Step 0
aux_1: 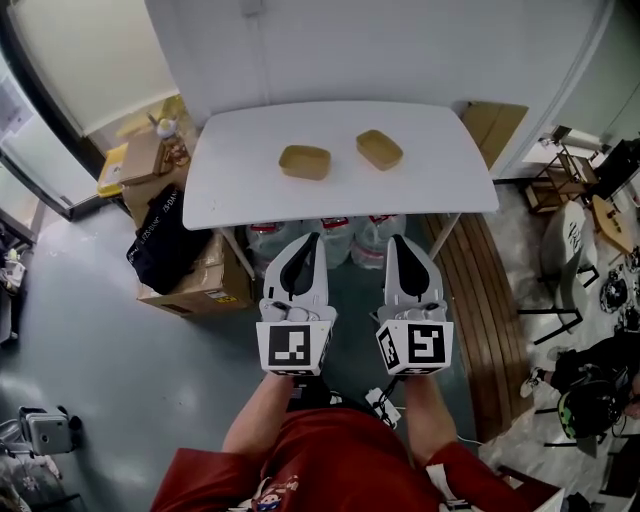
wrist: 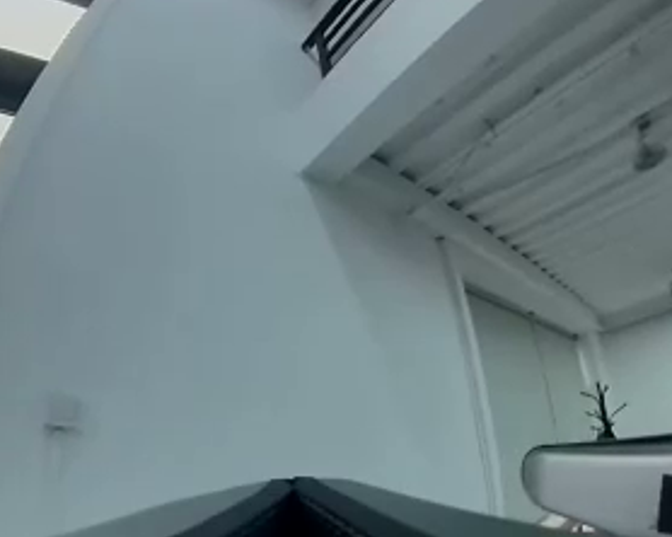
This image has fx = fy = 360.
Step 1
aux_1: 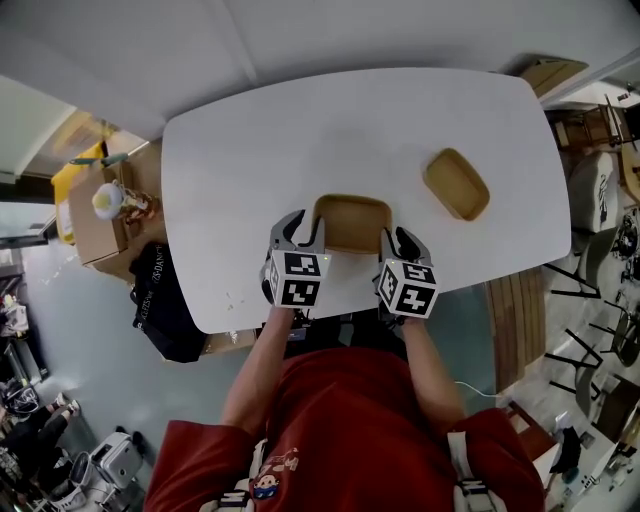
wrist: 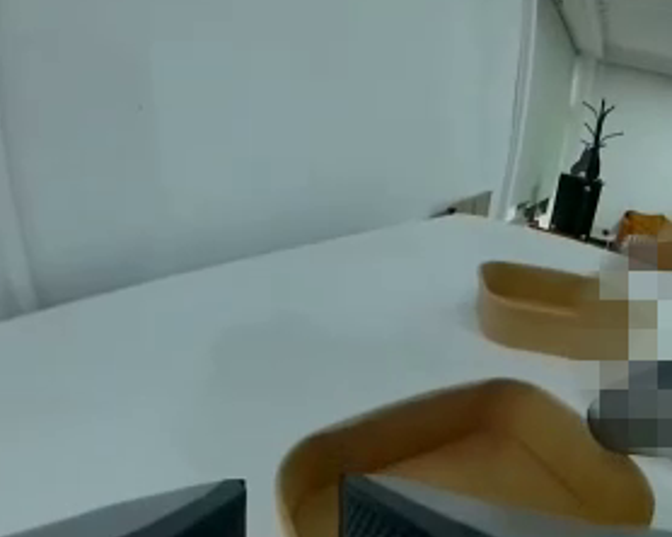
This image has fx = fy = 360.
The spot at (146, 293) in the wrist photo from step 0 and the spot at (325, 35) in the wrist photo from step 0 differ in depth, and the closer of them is the spot at (146, 293) in the wrist photo from step 0.
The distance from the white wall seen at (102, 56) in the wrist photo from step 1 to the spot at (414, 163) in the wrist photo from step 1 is 77.8 centimeters.
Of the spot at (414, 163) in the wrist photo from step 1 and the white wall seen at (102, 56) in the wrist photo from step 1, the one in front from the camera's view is the white wall seen at (102, 56) in the wrist photo from step 1.
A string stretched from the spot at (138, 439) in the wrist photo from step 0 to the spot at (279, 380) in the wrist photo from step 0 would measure 48.7 centimeters.
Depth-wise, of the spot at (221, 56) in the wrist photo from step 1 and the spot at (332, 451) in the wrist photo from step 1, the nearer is the spot at (332, 451) in the wrist photo from step 1.
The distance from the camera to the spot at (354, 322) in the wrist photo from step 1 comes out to 35.6 centimeters.
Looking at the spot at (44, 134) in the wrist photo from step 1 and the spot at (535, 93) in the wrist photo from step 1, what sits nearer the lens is the spot at (44, 134) in the wrist photo from step 1.
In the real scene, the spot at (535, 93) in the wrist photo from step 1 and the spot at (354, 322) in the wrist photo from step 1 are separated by 301.9 centimeters, point to point.
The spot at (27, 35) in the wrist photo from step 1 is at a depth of 27.1 centimeters.
